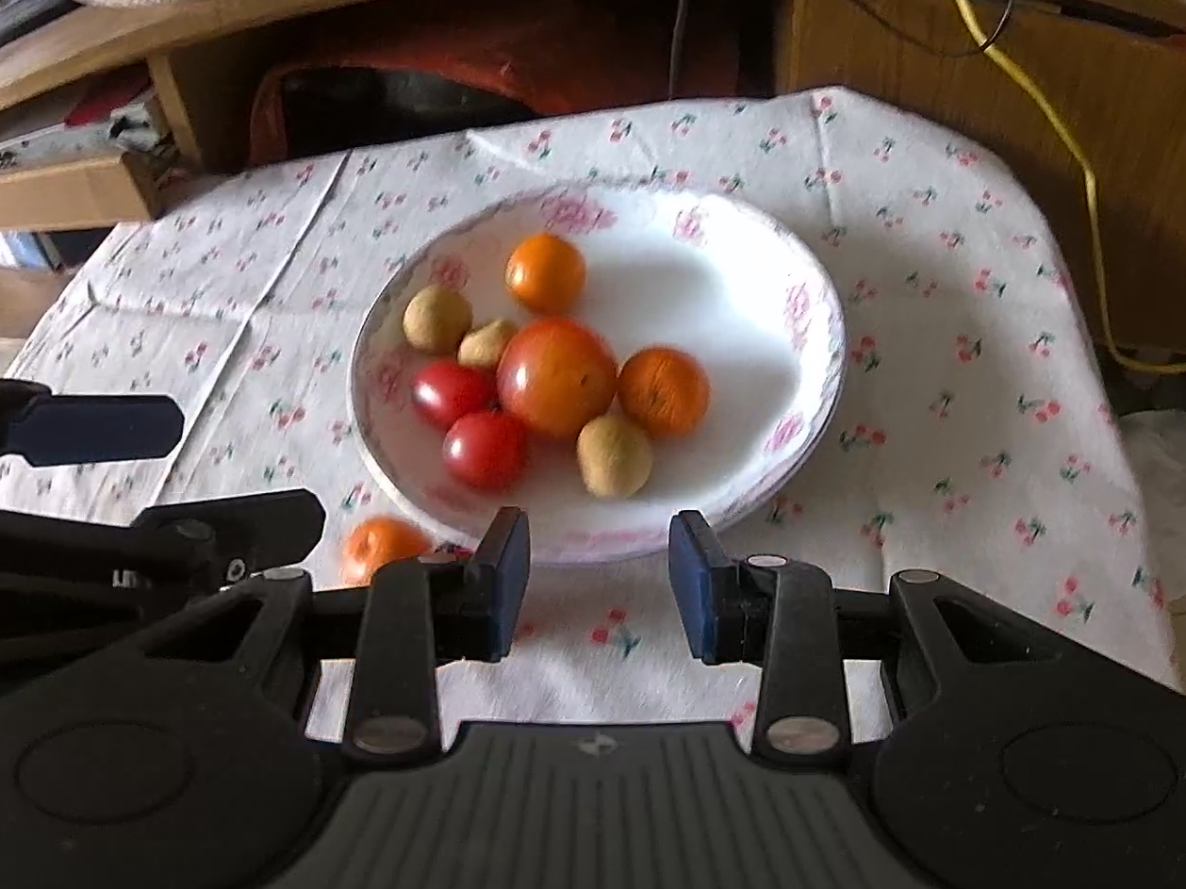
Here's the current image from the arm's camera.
Give me the width of the tomato at pixel x=487, y=442, please. I need it in cm. Return JSON. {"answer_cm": 2.8}
Checking: how far is the plate at pixel x=708, y=276 from my camera right now? I need it in cm. Return JSON. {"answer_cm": 29.2}
Checking: how far is the plate at pixel x=708, y=276 from the tomato at pixel x=487, y=442? I need it in cm. Return JSON. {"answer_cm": 12.2}
